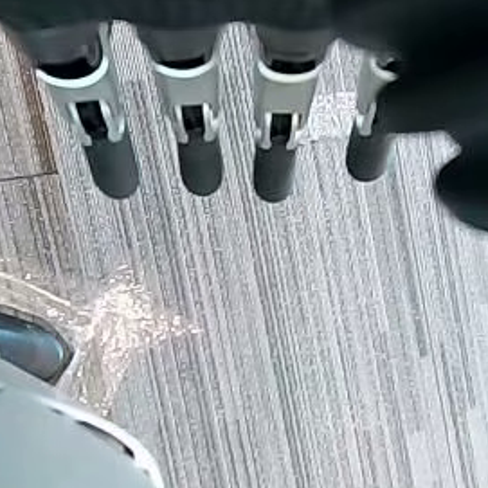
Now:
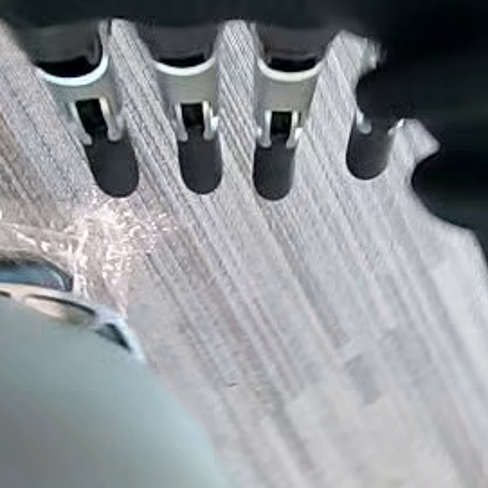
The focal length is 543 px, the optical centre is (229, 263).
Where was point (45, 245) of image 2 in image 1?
[59, 315]
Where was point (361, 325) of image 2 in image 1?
[329, 473]
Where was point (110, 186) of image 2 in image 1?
on the gripper
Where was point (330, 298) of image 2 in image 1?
[306, 439]
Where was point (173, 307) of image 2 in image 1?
[157, 408]
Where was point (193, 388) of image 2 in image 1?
out of view
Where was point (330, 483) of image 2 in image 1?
out of view
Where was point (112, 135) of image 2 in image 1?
on the gripper
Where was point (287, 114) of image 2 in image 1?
on the gripper
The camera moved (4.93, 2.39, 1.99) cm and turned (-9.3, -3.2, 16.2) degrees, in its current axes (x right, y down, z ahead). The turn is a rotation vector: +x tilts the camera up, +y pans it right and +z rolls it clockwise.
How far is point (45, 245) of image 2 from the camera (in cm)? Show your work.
Same point in image 1: (59, 315)
Lens distortion: small
With the camera's turn undone = (59, 315) rotated by (9.3, 3.2, -16.2) degrees = (101, 268)
Disparity in x = 101 - 45 = 56 px
Pixels from centre = 101 - 229 = -128 px
Depth = (focal length · move right - pixels from centre · move ahead) / disparity = (543 · 4.93 - (-128) · 1.99) / 56 = (2676.99 - (-254.72)) / 56 = 2931.71 / 56 = 52.4 cm
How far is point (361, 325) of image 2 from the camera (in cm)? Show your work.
Same point in image 1: (329, 473)
Lens distortion: small
With the camera's turn undone = (329, 473) rotated by (9.3, 3.2, -16.2) degrees = (397, 342)
Disparity in x = 397 - 361 = 36 px
Pixels from centre = 397 - 229 = 168 px
Depth = (focal length · move right - pixels from centre · move ahead) / disparity = (543 · 4.93 - 168 · 1.99) / 36 = (2676.99 - 334.32) / 36 = 2342.67 / 36 = 65.1 cm
